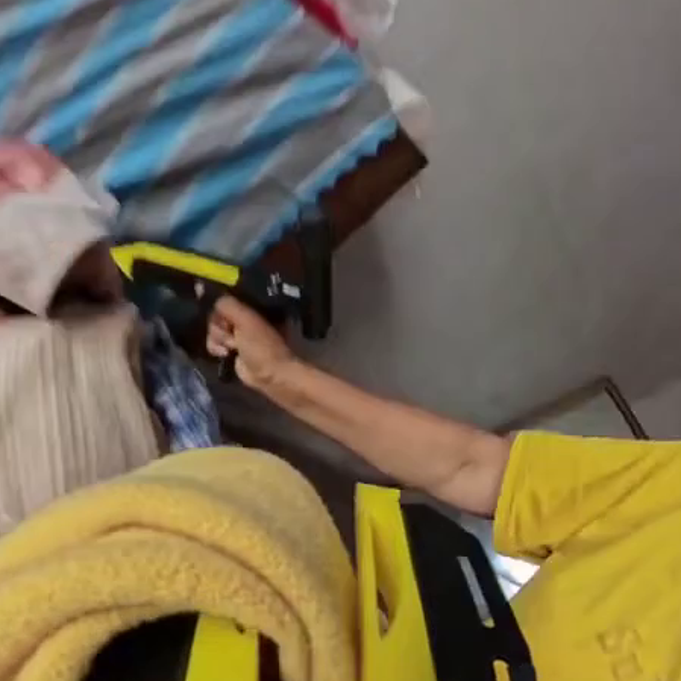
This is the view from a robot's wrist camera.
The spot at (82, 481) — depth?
35.8 cm

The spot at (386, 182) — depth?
75.7 cm

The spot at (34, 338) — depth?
35.9 cm

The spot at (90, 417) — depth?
38.5 cm

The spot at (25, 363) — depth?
34.5 cm

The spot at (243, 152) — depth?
65.8 cm

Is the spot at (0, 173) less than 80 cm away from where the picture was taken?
Yes

